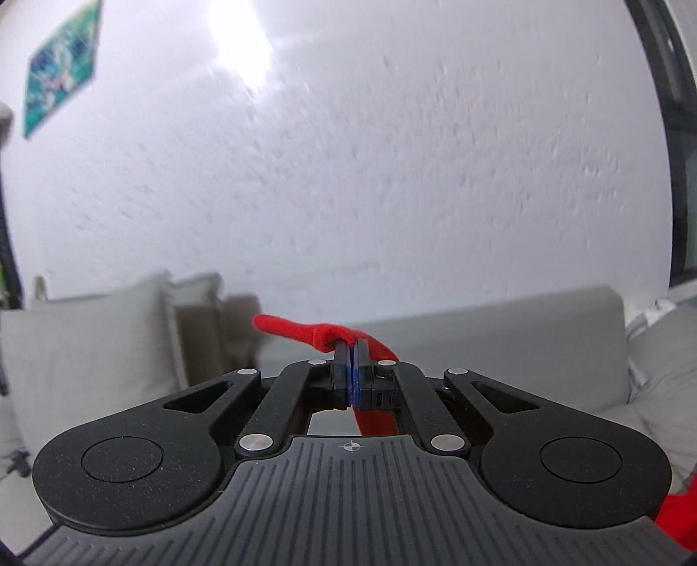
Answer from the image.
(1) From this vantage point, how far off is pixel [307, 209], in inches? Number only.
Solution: 28.4
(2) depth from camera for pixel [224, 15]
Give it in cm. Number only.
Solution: 63.9
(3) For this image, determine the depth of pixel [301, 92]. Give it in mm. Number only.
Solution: 671
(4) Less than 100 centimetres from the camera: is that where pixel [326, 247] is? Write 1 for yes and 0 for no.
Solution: 1
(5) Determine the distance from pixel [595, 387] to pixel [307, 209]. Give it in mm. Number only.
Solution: 775
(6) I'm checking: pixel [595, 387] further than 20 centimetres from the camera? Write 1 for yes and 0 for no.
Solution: 1
